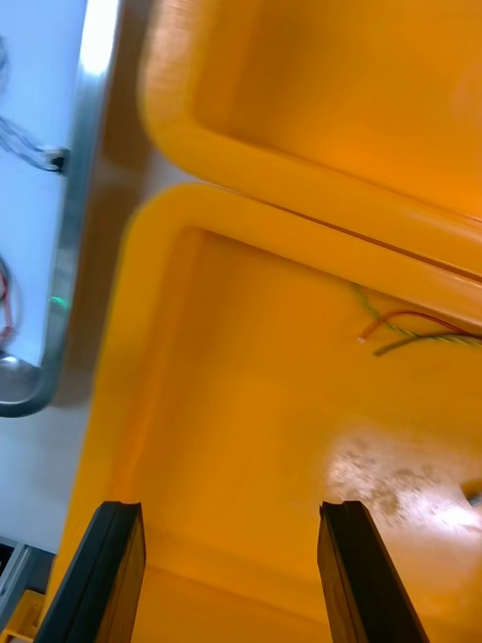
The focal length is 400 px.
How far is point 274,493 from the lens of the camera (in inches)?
10.36

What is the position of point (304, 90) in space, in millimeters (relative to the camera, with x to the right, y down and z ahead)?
(33, -105, 178)

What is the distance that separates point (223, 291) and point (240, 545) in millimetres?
190

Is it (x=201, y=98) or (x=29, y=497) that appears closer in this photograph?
(x=201, y=98)

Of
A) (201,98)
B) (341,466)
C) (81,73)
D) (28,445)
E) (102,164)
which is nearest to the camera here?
(201,98)

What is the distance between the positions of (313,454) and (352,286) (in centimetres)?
11.0

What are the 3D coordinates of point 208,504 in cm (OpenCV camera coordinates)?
(-1.7, 12.7, 27.2)

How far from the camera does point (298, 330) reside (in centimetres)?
22.0

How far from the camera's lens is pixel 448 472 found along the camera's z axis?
0.803 ft

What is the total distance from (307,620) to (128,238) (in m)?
0.32

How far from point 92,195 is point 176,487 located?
19.3 cm

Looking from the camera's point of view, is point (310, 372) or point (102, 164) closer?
point (102, 164)

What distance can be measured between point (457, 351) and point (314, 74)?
159mm

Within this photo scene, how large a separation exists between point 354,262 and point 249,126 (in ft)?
0.30

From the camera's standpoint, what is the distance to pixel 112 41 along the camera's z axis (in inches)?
6.01

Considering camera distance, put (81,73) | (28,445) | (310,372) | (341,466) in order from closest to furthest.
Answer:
(81,73)
(310,372)
(341,466)
(28,445)

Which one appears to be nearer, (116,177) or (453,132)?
(453,132)

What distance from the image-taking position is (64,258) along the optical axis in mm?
186

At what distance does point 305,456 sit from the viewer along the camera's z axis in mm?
250

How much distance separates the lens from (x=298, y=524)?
0.27 meters

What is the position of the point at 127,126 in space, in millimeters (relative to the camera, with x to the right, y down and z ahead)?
(-52, -95, 192)

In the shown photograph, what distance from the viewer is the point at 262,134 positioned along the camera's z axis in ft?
0.61

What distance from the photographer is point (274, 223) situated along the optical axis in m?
0.14
